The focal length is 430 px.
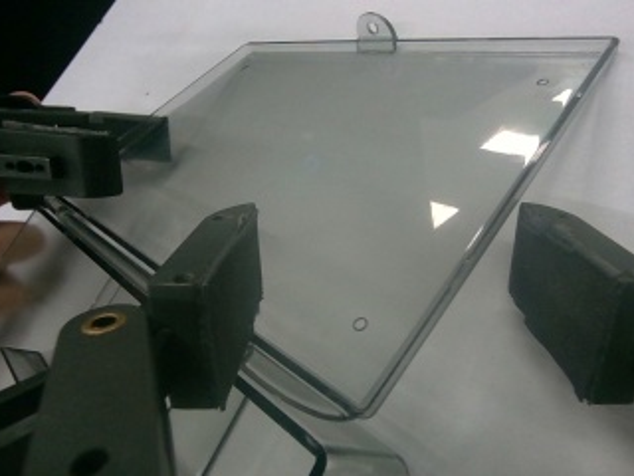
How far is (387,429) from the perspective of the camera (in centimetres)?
10.9

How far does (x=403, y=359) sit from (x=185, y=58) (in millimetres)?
258

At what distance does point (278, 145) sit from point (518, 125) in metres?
0.101

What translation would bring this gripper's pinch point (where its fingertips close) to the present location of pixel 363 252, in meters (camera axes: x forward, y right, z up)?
(0.027, -0.004, 0.002)

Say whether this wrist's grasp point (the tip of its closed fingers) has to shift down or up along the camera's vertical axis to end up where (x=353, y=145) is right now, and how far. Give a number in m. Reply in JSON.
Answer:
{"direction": "up", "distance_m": 0.041}

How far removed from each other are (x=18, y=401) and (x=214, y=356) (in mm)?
25

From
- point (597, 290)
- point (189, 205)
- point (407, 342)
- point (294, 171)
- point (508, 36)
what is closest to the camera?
point (597, 290)

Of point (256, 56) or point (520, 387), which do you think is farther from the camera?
point (256, 56)

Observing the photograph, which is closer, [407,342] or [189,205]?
[407,342]

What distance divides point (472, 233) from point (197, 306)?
83 mm

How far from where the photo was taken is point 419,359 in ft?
0.368

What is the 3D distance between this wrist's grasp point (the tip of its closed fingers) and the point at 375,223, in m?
0.032

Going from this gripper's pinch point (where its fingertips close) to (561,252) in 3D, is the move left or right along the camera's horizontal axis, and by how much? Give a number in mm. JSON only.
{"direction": "right", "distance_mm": 29}

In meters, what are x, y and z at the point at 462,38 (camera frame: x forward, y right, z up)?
(0.152, 0.053, 0.073)

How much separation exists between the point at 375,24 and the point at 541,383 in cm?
16.0

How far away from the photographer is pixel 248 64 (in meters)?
0.239

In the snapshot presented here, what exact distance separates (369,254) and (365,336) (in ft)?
0.086

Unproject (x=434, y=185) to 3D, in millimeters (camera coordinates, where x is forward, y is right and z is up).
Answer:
(133, 37, 17)

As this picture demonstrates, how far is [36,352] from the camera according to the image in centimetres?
20.3

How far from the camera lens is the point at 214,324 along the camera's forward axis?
0.068 metres

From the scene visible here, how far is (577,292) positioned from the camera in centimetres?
7.6

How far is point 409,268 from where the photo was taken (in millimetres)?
126

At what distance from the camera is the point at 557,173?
11.1 cm

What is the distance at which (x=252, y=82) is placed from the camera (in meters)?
0.228

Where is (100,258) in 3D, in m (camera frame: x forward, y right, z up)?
(0.134, -0.064, -0.006)

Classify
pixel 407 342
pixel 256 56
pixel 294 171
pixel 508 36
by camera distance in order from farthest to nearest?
pixel 256 56 > pixel 294 171 > pixel 508 36 > pixel 407 342

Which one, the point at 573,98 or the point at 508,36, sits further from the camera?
the point at 508,36
